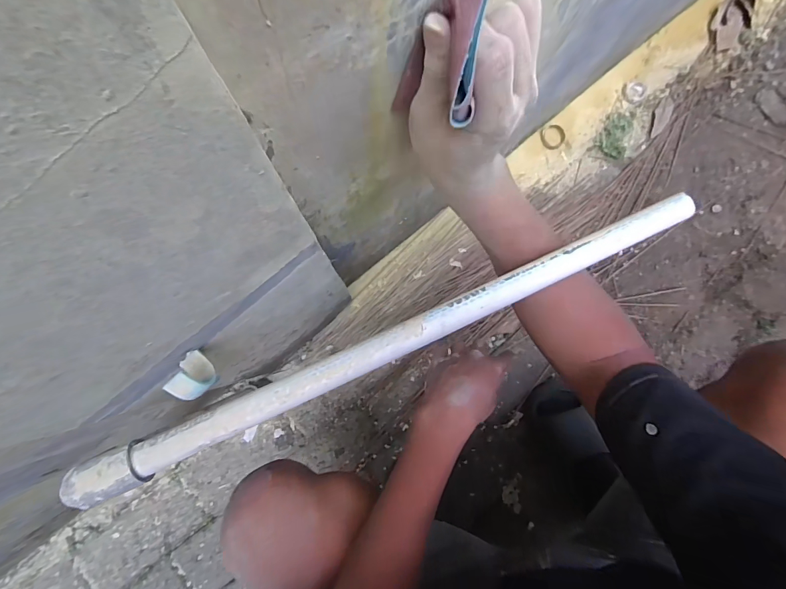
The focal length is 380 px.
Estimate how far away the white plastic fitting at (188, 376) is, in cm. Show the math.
Edges: (206, 357), (174, 397)
Actual span: about 3.5 cm
Span in pixels = sqrt((206 - 174)^2 + (397 - 357)^2) = 51 px
Distance = focal length * actual span / span in pixels = 380 * 3.5 / 51 = 26.1 cm
